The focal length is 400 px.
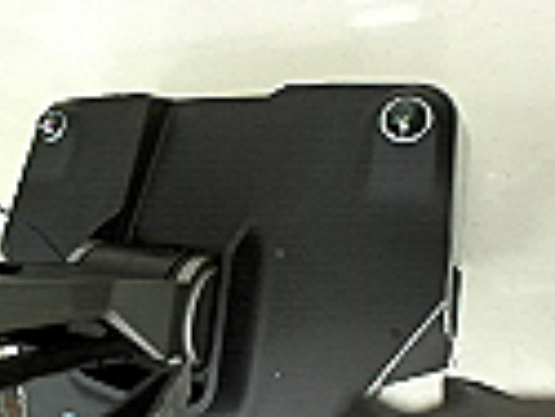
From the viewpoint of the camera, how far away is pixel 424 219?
432 millimetres

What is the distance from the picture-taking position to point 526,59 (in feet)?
2.259

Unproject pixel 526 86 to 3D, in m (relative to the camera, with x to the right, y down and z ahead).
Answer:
(0.406, -0.200, 0.682)

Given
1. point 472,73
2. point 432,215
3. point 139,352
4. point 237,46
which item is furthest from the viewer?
point 237,46

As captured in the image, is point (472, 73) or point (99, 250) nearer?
point (99, 250)

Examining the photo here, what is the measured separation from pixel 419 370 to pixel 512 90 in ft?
1.689

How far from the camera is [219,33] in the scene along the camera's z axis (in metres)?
0.884

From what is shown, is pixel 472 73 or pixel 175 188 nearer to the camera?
pixel 175 188

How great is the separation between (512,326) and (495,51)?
45.5cm

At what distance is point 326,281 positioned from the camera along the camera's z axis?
44.0cm

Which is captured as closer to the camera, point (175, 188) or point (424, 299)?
point (424, 299)

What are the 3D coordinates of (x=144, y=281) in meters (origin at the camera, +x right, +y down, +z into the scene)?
(-0.120, 0.066, 0.355)

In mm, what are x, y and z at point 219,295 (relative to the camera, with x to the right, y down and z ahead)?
(-62, 93, 426)

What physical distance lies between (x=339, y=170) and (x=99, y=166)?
1.171 feet

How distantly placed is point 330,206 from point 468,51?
0.463 metres

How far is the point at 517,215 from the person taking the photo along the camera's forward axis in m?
0.655

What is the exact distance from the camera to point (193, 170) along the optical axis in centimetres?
57.2

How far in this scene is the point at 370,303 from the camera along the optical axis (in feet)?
1.390

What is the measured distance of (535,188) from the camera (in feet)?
2.145

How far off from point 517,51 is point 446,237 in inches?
18.10

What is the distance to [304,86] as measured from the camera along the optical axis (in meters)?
0.505

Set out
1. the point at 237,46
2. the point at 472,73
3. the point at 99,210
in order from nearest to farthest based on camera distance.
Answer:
the point at 99,210
the point at 472,73
the point at 237,46

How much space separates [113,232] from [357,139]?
346mm
